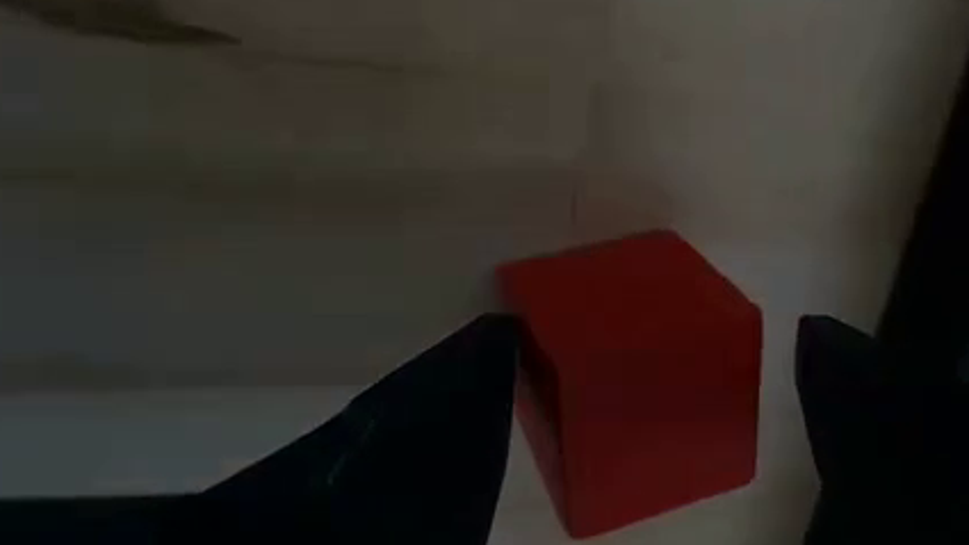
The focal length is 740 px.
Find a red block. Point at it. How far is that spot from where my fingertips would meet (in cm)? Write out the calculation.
Where the fingertips would meet: at (666, 343), depth ≈ 10.9 cm
Red block: at (639, 381), depth ≈ 9.8 cm
Ahead = object depth − fingertip depth = 9.8 − 10.9 = -1.1 cm
Right of the fingertips ≈ -0.5 cm
Down from the fingertips ≈ 0.3 cm
Distance = √(ahead² + right² + down²) = √((-1.1)² + (-0.5)² + 0.3²) = 1.2 cm
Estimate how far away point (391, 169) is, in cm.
10.7
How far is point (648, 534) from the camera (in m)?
0.154
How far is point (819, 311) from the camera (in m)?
0.147
